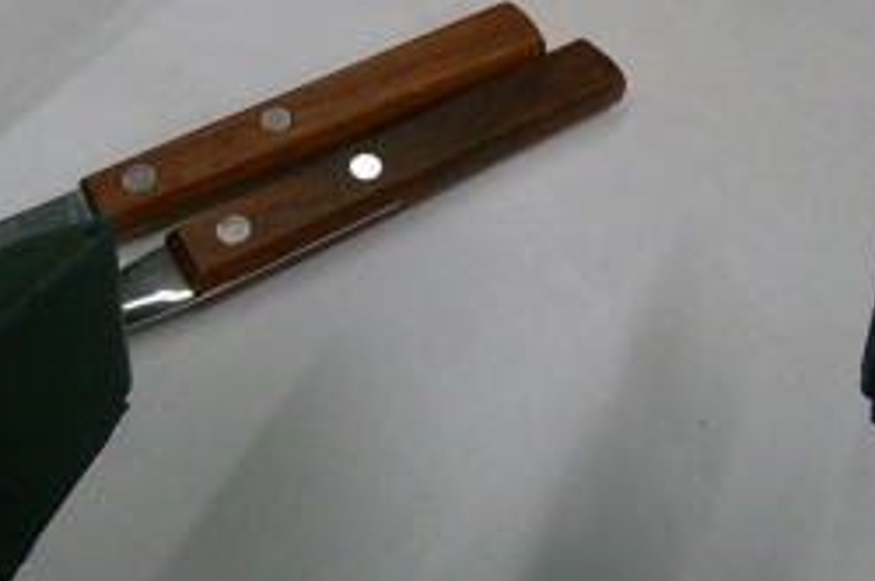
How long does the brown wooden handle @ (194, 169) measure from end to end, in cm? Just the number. 9.6
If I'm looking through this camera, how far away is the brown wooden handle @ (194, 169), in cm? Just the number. 13.8
